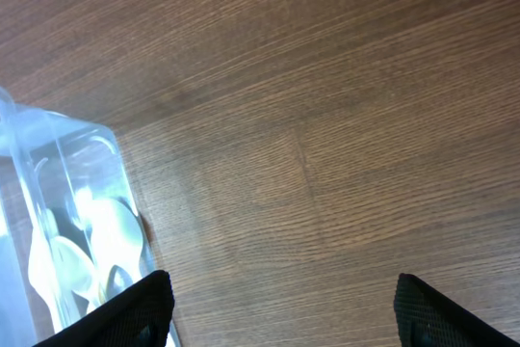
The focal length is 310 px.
1. Measured only along the gripper's pointing direction, how far away from the fingertips is the container seen at column 58, row 210?
A: 0.28 m B: 0.18 m
B: 0.18 m
2. Operator question: is the container seen at column 58, row 210 to the gripper's left in this view?
A: Yes B: No
A: Yes
